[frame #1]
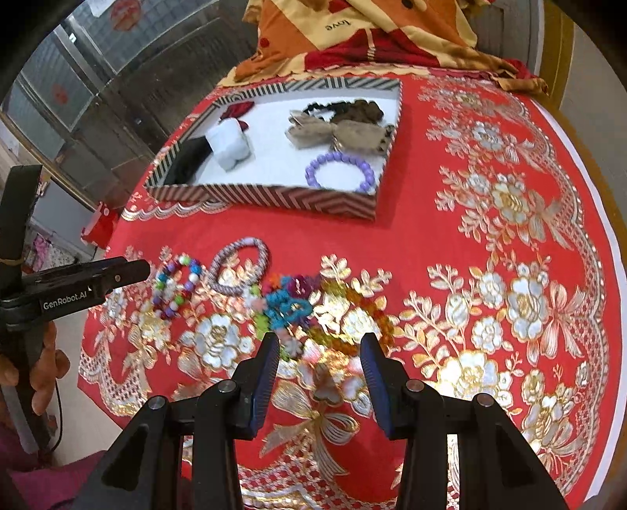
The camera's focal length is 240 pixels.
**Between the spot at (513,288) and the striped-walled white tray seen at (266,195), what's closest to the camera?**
the spot at (513,288)

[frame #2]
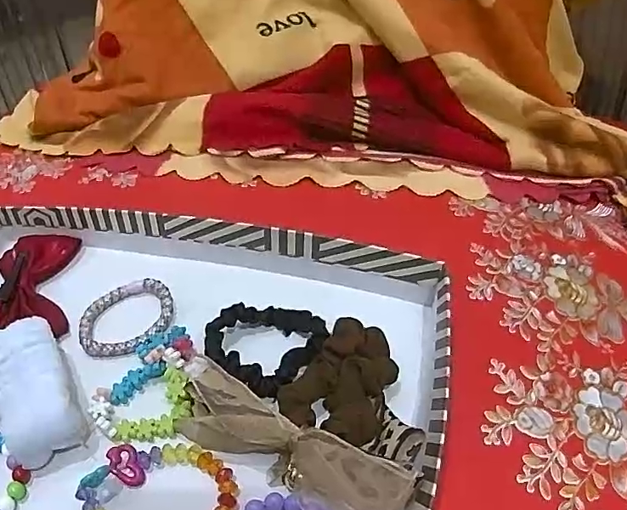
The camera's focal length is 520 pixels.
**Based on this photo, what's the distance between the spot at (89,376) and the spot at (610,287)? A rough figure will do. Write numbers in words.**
thirty-eight centimetres

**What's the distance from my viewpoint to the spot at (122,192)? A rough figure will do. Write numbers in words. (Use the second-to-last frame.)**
one hundred forty centimetres

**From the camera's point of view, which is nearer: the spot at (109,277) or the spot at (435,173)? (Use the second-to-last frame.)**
the spot at (109,277)

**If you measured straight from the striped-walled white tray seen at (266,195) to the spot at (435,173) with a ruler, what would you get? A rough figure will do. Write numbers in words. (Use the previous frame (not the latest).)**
seventeen centimetres

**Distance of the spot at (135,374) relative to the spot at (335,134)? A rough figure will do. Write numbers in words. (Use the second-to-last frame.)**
thirty-five centimetres

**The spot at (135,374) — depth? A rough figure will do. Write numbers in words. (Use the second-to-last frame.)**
twenty centimetres

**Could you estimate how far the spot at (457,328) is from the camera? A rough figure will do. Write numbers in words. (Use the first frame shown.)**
fifteen centimetres

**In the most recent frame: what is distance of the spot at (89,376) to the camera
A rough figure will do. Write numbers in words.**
twenty-seven centimetres

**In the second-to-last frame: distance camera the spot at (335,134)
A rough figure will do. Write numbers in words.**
twenty-two centimetres

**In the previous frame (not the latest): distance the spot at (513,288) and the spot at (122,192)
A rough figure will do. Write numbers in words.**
two hundred twenty-five centimetres

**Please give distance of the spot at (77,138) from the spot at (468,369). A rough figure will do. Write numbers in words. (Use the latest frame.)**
forty-one centimetres

